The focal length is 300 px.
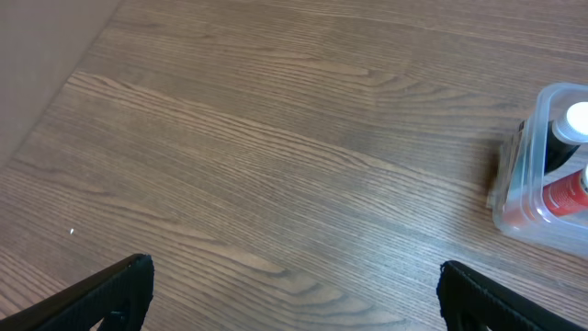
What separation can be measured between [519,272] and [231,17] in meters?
0.515

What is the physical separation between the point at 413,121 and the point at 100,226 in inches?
16.72

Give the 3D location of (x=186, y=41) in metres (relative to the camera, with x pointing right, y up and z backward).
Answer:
(-0.177, 0.201, -0.478)

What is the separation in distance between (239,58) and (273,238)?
27.4 centimetres

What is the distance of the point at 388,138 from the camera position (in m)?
0.369

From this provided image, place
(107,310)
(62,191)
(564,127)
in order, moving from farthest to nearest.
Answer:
(62,191) → (564,127) → (107,310)

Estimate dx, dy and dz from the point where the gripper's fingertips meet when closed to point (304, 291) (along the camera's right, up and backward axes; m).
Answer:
(0.010, -0.101, -0.227)

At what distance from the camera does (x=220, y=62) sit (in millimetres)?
453

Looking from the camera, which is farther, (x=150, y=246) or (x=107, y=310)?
(x=150, y=246)

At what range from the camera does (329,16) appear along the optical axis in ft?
1.488

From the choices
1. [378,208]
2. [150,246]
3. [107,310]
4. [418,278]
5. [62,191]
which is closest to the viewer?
[107,310]

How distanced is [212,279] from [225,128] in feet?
0.640

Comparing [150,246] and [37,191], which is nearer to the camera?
[150,246]

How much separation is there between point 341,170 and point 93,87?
1.370ft

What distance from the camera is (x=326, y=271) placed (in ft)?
1.070

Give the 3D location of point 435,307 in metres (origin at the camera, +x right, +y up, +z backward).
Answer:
(0.141, -0.142, -0.298)

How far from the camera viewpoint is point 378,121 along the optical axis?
1.243ft

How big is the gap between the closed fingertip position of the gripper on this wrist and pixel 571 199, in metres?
0.239

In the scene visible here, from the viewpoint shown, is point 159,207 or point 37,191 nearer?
point 159,207

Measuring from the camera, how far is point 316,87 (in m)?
0.411

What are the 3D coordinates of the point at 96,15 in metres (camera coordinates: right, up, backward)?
(-0.344, 0.261, -0.508)

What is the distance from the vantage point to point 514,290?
0.294 meters

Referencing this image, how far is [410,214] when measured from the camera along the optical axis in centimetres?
33.4

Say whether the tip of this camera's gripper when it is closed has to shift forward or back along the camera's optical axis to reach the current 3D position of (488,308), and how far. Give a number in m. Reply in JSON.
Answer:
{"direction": "back", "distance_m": 0.023}

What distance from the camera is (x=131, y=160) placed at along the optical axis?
1.362ft

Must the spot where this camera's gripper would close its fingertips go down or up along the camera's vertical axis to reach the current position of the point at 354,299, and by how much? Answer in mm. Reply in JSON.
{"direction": "down", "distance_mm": 105}

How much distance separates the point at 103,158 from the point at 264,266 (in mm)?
283
